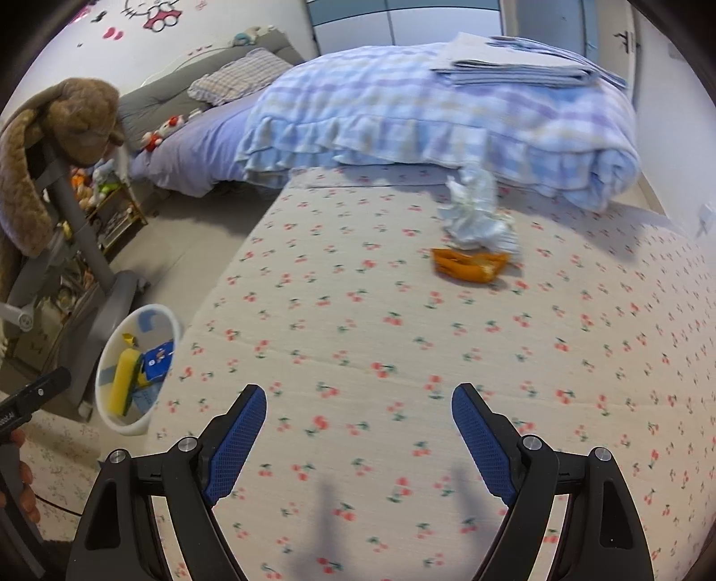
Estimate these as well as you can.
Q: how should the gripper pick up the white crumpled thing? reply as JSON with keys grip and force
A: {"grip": "pinch the crumpled body from both sides", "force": "light"}
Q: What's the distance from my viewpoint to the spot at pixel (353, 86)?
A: 12.0 inches
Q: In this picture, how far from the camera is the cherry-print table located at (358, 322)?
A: 9.3 inches
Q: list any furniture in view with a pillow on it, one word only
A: Bed
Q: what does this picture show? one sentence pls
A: A two-jawed gripper faces a cherry-print surface with a white crumpled item and an orange piece on it, in a bedroom with a plaid-covered bed behind and a white bin to the left.
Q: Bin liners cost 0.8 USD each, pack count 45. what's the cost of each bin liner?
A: Each bin liner costs 0.8 USD.
